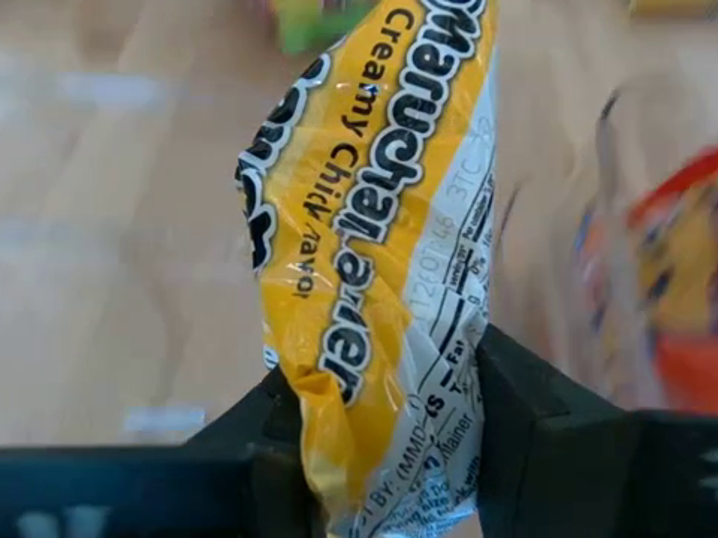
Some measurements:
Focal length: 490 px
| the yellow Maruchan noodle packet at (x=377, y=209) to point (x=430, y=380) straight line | 29 mm |
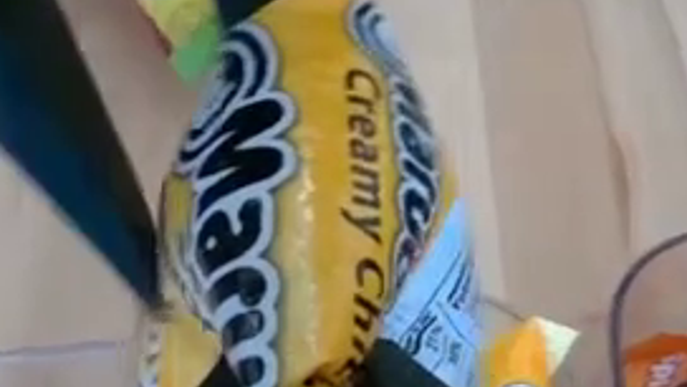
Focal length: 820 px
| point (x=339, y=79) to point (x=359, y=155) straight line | 11 mm |
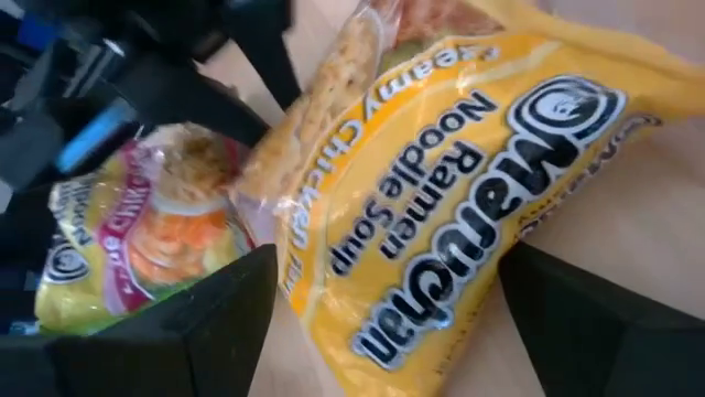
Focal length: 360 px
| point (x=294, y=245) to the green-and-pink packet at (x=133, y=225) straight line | 96 mm |
